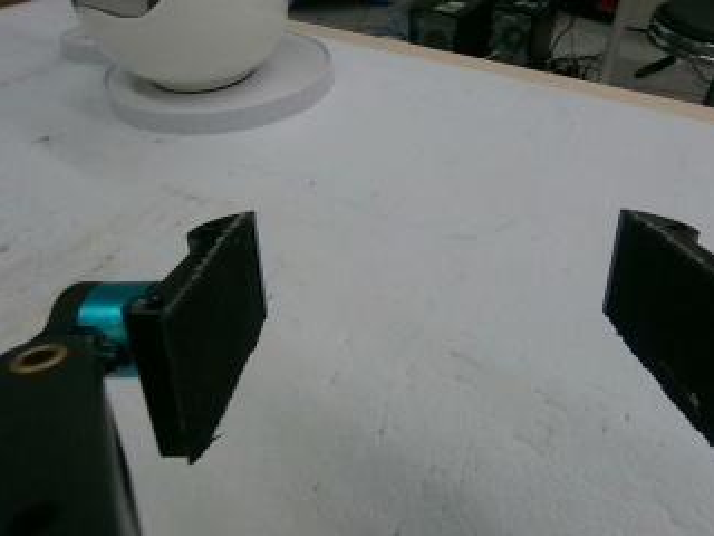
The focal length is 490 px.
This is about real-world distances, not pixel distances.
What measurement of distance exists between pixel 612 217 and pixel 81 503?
10.04 inches

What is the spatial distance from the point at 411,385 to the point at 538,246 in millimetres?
100

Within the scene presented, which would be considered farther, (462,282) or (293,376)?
(462,282)

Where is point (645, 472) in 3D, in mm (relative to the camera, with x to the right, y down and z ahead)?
(93, 66, 148)

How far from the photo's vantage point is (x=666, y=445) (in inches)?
6.06

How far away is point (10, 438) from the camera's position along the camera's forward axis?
57mm

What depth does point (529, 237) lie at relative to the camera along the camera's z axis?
0.234 m

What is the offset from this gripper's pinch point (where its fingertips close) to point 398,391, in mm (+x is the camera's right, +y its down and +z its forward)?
(-3, 39, 65)

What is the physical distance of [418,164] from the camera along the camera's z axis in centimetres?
28.6

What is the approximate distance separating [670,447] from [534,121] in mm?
229

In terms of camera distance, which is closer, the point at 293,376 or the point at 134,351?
the point at 134,351

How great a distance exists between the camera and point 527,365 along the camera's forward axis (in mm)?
181

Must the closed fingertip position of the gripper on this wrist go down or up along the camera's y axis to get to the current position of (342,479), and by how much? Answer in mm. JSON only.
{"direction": "down", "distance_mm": 61}

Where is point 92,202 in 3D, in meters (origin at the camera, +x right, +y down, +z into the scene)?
(-0.142, -0.036, 0.274)

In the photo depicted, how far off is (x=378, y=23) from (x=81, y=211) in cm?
256.6

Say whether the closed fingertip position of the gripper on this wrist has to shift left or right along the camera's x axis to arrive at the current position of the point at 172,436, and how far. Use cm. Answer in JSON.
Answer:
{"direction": "left", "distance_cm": 4.7}

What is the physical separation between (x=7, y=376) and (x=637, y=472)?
0.546ft

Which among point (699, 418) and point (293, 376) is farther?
point (293, 376)

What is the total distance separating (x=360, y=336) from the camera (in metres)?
0.196

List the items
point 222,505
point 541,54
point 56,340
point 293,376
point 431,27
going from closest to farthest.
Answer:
point 56,340 < point 222,505 < point 293,376 < point 431,27 < point 541,54

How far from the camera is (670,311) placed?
84 millimetres

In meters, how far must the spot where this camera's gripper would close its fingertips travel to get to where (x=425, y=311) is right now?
0.093

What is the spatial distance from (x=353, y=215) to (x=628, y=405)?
152 millimetres

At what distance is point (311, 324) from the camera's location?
202 mm

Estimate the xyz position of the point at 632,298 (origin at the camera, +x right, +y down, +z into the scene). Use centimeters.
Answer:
(5.7, 0.6, 9.6)

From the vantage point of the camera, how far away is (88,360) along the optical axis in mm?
70

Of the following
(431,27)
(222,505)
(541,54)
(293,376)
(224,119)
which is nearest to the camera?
(222,505)
